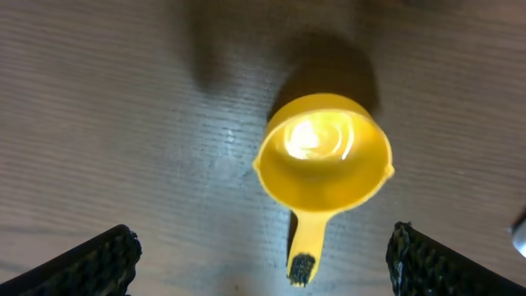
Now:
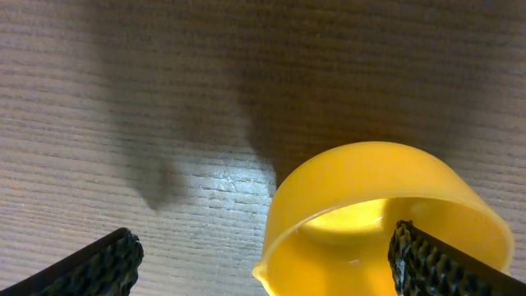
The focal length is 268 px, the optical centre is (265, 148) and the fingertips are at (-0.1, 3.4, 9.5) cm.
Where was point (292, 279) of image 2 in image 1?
[277, 184]
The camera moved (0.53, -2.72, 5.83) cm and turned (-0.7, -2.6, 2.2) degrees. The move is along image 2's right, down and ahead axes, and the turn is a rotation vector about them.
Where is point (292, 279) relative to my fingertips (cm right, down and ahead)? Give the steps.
In image 1: (277, 184)
Lens distortion: small
Corrected for the turn = (277, 184) rotated by (0.7, 2.6, -2.2) degrees = (291, 180)
Shift in y = 180 - 279 = -99 px
Pixels from centre = 180 - 148 = 32 px
Depth = (focal length × move down - pixels from centre × move ahead) / shift = (268 × (-2.72) - 32 × 5.83) / (-99) = (-728.96 - 186.56) / (-99) = -915.52 / (-99) = 9.2 cm
Right of the camera = (x - centre x) × depth / focal length = (292 - 265) × 9.2 / 268 = 0.9 cm
Down from the camera = (y - centre y) × depth / focal length = (279 - 148) × 9.2 / 268 = 4.5 cm
Offset = (right, down, depth) - fingertips = (0.9, 4.5, 9.2) - (-0.1, 3.4, 9.5) = (1.0, 1.1, -0.3) cm
Between the fingers? yes
